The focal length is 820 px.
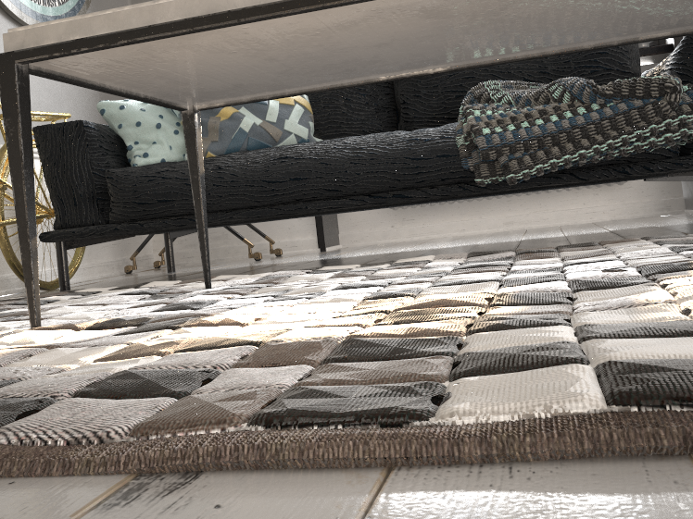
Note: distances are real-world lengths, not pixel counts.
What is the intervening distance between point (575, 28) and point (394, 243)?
271 centimetres

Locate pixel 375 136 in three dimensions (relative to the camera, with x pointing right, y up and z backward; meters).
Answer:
(0.09, 0.38, -2.53)

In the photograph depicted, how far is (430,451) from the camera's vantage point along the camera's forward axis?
0.46 meters

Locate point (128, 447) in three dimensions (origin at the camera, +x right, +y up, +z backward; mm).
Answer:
(-138, -118, -526)

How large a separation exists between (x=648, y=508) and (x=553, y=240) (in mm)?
2520

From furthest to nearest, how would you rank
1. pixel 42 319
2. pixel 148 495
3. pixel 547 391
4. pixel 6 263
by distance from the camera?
pixel 6 263 > pixel 42 319 > pixel 547 391 > pixel 148 495

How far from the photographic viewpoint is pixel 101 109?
9.21 feet

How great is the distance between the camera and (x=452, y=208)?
171 inches

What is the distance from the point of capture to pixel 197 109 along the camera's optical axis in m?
1.95

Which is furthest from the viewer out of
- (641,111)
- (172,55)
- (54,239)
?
(54,239)

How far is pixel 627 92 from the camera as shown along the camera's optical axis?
2.22 m

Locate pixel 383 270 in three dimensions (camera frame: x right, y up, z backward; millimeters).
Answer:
(83, -24, -1880)

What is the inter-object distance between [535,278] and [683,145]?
1.30 m

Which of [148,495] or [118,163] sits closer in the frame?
[148,495]

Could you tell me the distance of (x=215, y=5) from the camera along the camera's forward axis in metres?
1.18

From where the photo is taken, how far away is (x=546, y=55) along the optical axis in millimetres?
1754

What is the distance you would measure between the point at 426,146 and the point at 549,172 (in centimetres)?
35

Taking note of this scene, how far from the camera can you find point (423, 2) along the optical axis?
1219 millimetres

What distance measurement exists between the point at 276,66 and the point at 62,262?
146 centimetres

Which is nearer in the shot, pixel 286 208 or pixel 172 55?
pixel 172 55

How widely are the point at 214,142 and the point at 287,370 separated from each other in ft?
7.04

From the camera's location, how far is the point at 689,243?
1.76 m

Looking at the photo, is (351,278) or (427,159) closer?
(351,278)
